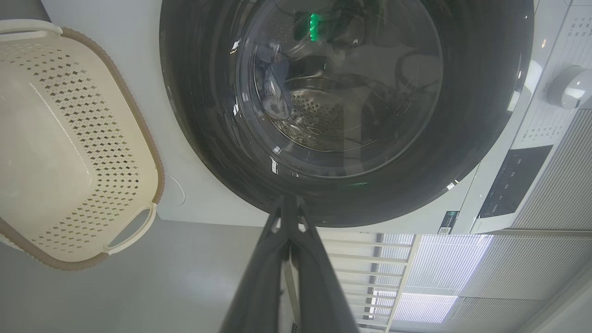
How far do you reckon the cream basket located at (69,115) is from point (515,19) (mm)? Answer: 626
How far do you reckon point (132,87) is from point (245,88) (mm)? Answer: 188
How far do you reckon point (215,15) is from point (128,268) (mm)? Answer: 520
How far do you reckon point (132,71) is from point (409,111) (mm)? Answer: 428
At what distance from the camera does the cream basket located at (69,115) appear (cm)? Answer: 35.8
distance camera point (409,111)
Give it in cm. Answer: 32.3
